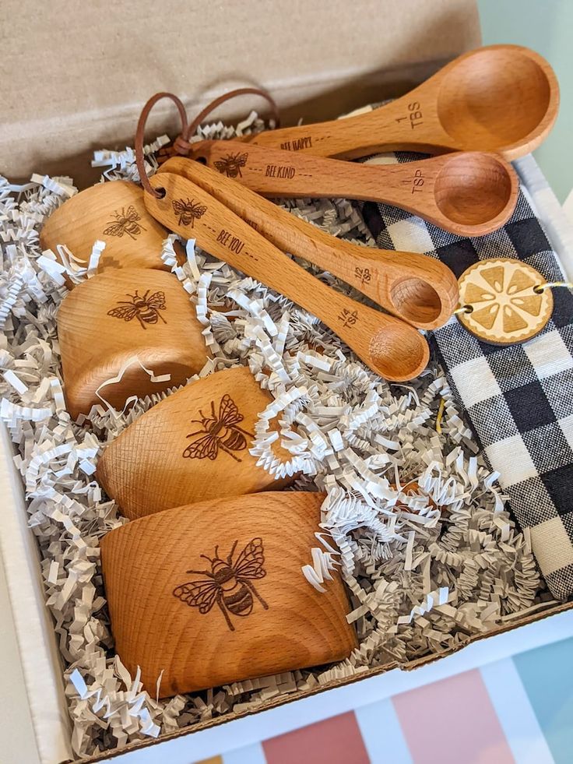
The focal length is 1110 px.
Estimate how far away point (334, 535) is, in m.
0.379
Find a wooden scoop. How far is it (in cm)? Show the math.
Pixel: (398, 185)
Edges: (193, 157), (515, 199)
Size in pixels = sqrt((515 - 193)**2 + (199 - 157)**2) = 325 px
Actual size ~ 12.5 cm
Depth = focal length * actual size / size in pixels = 1110 * 12.5 / 325 = 42.7 cm
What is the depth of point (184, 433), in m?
0.374
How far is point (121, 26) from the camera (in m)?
0.441
